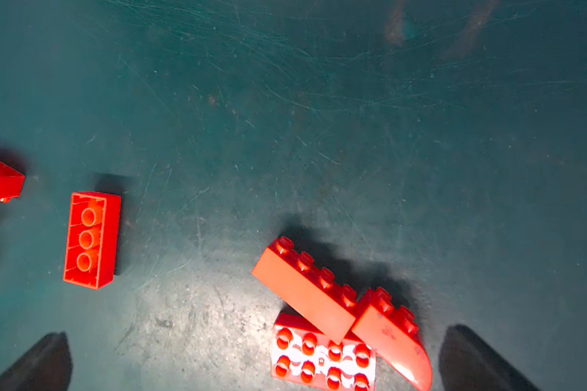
Seen from the camera, would moving rightward make the gripper's sideways miss of the red lego at (95,208) worse?
Answer: yes
To move the red lego at (95,208) to the centre of the picture, should it be slid left or right?
Answer: right
